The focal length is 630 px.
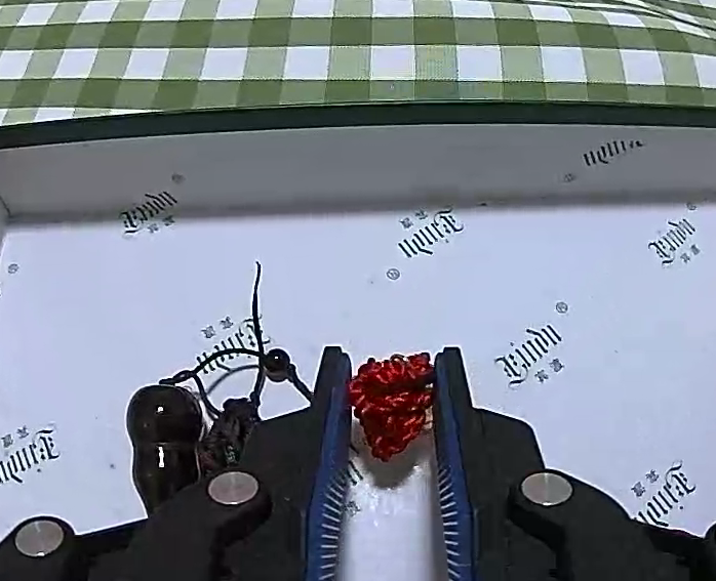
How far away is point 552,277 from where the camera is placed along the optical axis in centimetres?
15.5

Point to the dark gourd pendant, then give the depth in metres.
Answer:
(161, 441), 0.121 metres

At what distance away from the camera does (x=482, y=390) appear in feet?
0.462

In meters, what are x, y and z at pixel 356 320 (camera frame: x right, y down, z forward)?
(0.000, 0.007, 0.150)

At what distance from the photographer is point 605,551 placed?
0.217 ft

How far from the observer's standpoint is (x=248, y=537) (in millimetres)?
77

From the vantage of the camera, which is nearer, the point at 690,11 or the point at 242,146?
the point at 242,146

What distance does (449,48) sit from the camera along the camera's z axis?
193 mm

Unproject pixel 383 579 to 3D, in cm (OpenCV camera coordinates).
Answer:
(0.4, 6.0, 12.0)

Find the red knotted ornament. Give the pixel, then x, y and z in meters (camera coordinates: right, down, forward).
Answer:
[392,405], at (0.007, 0.023, 0.123)

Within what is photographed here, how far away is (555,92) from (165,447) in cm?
15.2

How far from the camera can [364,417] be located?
0.408ft

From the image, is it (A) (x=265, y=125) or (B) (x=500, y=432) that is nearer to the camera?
(B) (x=500, y=432)

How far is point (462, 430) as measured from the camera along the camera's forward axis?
0.310ft

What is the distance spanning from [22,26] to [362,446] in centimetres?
20.2

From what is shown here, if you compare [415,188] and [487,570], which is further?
[415,188]

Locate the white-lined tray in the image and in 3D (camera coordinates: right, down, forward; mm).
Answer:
[600,177], at (66, -30, 161)

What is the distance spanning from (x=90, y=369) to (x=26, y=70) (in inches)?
4.88

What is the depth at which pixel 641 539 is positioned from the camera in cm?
6.7

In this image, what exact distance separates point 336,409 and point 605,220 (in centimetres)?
10.1
